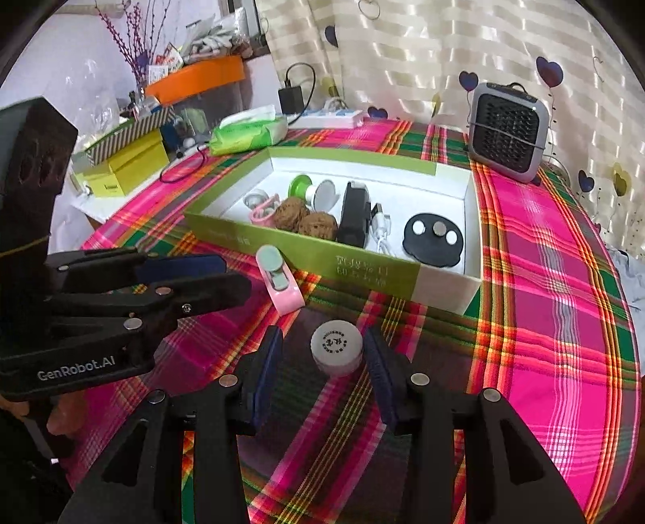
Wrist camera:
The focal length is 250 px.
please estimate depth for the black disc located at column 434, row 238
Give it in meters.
0.166
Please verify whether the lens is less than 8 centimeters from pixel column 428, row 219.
No.
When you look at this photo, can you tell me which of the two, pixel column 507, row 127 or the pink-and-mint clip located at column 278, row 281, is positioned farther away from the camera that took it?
pixel column 507, row 127
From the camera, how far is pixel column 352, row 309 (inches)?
6.2
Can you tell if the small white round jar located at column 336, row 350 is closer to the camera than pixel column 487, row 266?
Yes.
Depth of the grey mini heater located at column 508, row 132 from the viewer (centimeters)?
22.7
